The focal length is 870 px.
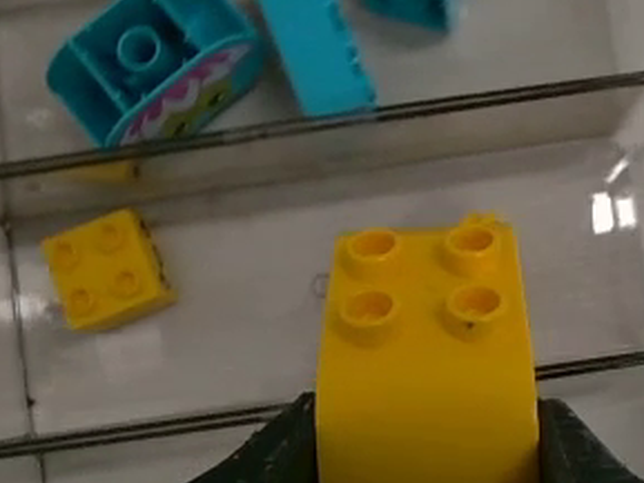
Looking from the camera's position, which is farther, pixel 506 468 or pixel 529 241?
pixel 529 241

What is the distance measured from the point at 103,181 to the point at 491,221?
16.3 centimetres

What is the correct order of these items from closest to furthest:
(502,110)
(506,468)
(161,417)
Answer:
(506,468)
(502,110)
(161,417)

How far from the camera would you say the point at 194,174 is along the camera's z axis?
0.300 m

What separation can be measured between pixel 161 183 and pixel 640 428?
0.180 meters

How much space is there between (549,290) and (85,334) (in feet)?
0.531

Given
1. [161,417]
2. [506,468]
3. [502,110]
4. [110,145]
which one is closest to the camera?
[506,468]

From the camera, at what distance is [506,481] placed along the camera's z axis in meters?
0.123

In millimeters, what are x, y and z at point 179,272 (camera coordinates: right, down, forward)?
(-49, 11, 316)

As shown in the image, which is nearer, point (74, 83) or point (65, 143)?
point (74, 83)

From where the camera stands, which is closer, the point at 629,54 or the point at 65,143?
the point at 629,54

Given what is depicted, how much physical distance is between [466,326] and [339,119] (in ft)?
0.444

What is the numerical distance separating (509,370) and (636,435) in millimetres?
182

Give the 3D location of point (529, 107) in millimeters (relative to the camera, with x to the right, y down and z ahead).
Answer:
(62, -40, 258)

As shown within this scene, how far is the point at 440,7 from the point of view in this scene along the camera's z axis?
300 mm

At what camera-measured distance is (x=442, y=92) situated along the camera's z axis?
311 millimetres

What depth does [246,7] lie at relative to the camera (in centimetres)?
32.5

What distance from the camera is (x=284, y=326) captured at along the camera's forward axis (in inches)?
12.10

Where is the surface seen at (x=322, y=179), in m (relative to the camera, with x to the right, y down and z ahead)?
(0.001, -0.021, 0.312)

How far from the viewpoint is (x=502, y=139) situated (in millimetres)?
293

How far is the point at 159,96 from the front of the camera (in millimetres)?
282

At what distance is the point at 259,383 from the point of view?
30.6 centimetres

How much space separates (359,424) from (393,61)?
211mm
